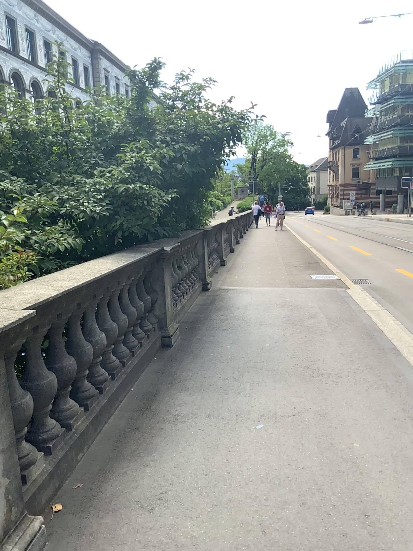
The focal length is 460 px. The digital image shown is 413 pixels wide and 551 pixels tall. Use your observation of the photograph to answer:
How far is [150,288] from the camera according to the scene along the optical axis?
446 cm

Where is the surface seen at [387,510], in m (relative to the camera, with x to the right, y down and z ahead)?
(0.87, 1.15, 2.18)

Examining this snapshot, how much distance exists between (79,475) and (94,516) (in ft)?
1.18

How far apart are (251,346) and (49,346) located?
250 centimetres

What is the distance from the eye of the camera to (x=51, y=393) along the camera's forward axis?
7.97 feet

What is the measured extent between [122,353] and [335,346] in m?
2.05

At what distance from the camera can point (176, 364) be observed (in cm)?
414

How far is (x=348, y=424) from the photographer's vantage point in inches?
117

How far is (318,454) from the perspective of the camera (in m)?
2.64

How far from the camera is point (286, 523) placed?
207 cm

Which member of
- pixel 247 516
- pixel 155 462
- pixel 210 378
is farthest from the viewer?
pixel 210 378

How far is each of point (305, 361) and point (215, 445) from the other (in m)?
1.58

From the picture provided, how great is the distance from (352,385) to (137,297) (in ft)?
6.35

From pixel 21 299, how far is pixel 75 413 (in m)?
1.03

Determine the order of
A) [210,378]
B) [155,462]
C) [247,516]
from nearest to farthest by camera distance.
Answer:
[247,516] < [155,462] < [210,378]

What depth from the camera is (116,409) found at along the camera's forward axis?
3195 millimetres

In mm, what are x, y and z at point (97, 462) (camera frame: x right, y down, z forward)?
(-609, 1081, 2562)

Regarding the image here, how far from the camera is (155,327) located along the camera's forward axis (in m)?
4.57

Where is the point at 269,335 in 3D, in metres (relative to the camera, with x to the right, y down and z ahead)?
(0.66, 0.70, 4.80)

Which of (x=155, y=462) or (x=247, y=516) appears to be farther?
(x=155, y=462)

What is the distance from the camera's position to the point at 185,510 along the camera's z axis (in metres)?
2.16

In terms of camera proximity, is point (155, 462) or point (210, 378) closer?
point (155, 462)
